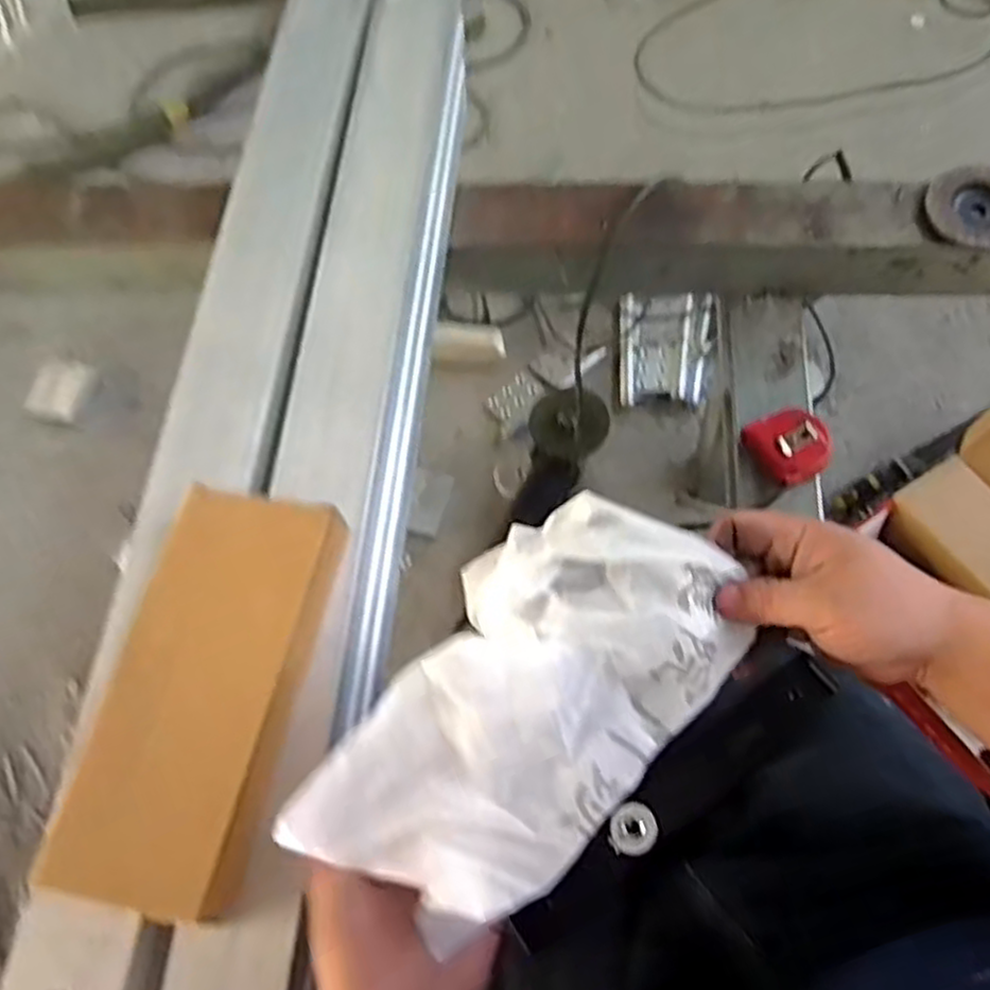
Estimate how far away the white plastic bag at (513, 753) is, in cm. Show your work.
Endpoints: (720, 548), (422, 937)
True span ≈ 24.1 cm
Span in the image = sqrt((720 - 422)^2 + (937 - 548)^2) = 490 px
Focal length ≈ 790 px
Distance = focal length * true span / span in the image = 790 * 24.1 / 490 = 38.9 cm
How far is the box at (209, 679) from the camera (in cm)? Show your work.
Endpoints: (258, 497), (126, 910)
True span ≈ 26.6 cm
Span in the image = sqrt((258 - 126)^2 + (910 - 497)^2) = 434 px
Distance = focal length * true span / span in the image = 790 * 26.6 / 434 = 48.4 cm
